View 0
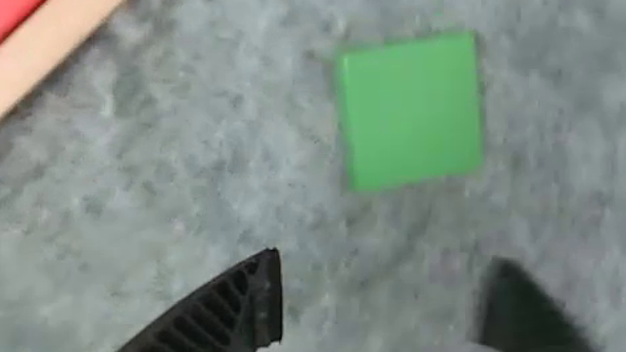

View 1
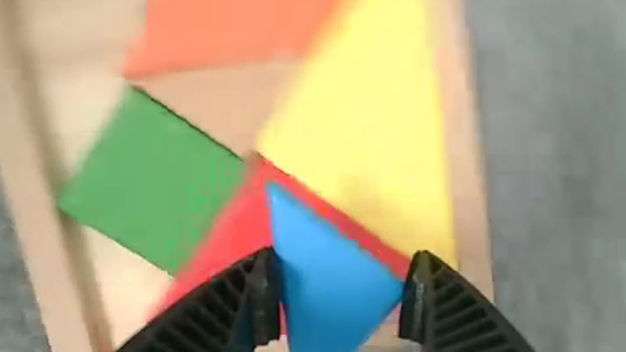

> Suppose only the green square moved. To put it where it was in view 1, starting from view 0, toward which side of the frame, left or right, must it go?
left
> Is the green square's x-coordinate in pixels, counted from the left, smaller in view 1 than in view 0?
yes
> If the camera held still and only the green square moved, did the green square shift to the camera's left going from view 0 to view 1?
yes
